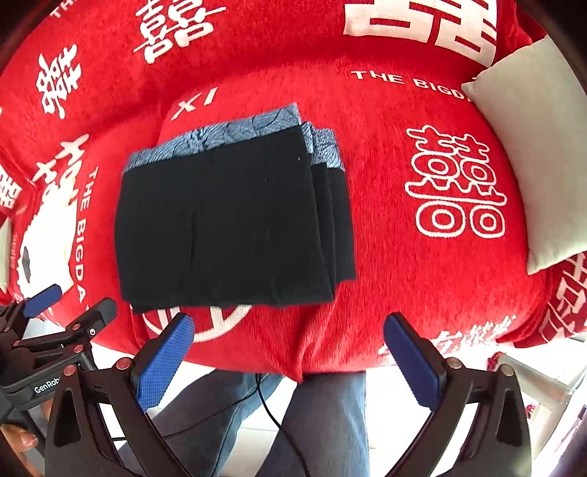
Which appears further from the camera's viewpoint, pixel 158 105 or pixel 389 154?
pixel 158 105

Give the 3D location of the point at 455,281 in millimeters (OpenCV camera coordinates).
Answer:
(200, 41, 218)

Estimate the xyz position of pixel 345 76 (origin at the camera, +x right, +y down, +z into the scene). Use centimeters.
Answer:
(9.1, -27.6, 28.5)

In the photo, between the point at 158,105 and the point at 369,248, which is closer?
the point at 369,248

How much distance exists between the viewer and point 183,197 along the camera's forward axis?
0.211 m

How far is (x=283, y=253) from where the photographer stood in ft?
0.587

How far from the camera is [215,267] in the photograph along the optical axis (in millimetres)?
191

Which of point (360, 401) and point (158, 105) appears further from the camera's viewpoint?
point (158, 105)

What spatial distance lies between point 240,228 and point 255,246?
0.073ft

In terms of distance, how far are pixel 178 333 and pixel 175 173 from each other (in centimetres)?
18.3

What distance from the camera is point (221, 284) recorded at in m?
0.186

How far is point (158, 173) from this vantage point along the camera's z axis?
215mm

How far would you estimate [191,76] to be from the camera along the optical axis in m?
0.303

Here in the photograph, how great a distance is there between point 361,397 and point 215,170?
1.080 ft

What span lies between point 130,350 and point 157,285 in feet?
0.804

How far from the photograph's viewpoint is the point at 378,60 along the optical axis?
0.280 m

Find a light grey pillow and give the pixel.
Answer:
[539,147]

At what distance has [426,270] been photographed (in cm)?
22.5
